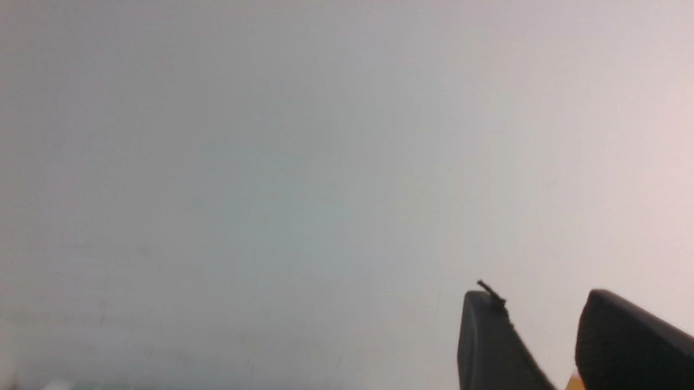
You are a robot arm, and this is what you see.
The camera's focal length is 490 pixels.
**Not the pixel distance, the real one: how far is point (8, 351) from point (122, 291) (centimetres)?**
18.2 cm

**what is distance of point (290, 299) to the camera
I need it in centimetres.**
61.1 cm

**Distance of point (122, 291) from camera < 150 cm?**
Yes

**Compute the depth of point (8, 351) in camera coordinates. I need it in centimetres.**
63.2 cm

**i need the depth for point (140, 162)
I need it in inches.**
22.1 in

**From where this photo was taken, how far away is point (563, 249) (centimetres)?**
59.4 cm

